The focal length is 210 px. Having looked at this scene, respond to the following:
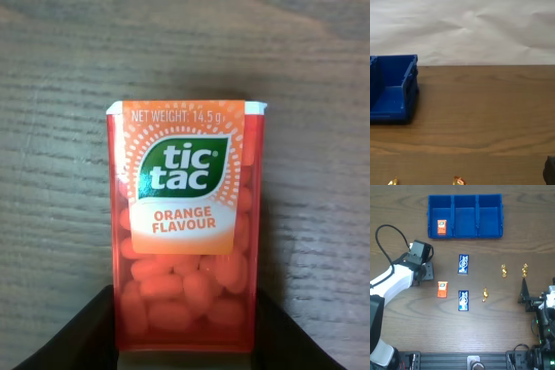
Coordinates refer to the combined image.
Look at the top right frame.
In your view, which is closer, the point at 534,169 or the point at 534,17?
the point at 534,169

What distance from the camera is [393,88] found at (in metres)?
0.484

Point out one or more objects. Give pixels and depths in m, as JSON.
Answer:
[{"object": "blue tray", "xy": [384, 94], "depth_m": 0.463}]

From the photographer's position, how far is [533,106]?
430 millimetres

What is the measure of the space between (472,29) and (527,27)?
0.143 meters

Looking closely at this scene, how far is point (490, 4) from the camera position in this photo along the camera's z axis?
0.521m

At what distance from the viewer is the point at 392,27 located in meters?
0.543

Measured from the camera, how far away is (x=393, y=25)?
54.1 centimetres

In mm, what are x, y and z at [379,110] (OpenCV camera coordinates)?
(-167, 37, 408)

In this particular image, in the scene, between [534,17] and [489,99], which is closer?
[489,99]

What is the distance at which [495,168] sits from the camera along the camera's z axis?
29.6 cm

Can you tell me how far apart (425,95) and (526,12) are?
32.6 cm

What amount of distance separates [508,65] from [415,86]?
29.4 cm

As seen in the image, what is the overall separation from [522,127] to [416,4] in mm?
388

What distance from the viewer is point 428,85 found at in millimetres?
507

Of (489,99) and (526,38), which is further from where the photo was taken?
(526,38)

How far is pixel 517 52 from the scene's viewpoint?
586 millimetres

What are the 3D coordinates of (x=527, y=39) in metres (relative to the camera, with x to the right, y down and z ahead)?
(0.174, -0.141, 0.568)
